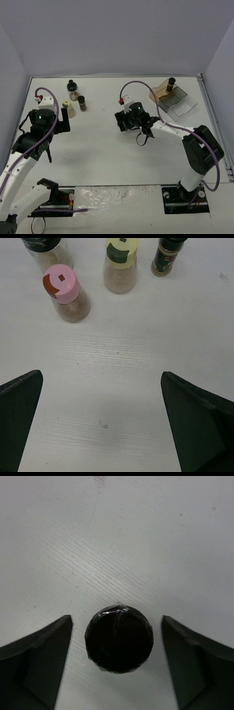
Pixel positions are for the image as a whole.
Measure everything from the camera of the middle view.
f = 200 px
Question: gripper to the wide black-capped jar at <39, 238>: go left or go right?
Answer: left

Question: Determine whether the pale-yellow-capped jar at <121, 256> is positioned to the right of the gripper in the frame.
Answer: yes

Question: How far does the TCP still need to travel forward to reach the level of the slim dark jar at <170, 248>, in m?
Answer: 0.231 m

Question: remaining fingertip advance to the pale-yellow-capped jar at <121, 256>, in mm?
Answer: 198 mm

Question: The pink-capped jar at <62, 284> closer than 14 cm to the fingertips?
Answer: no

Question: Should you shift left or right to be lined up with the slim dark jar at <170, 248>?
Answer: right

